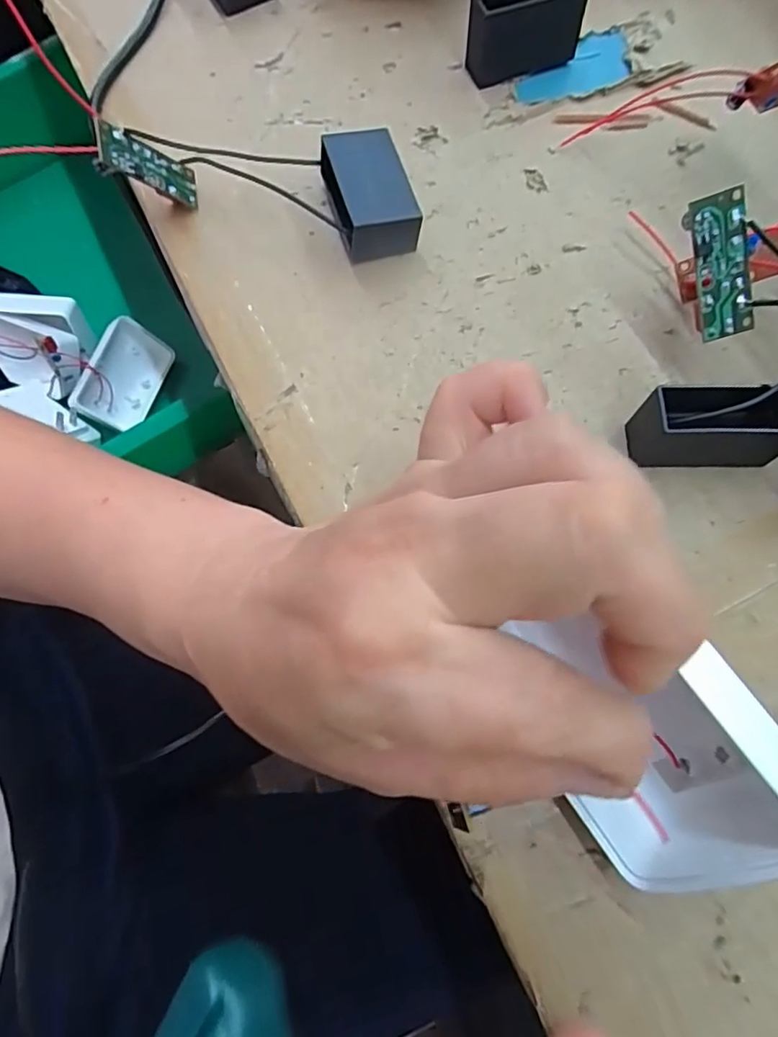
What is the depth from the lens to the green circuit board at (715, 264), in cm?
18.4
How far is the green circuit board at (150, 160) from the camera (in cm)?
22.3
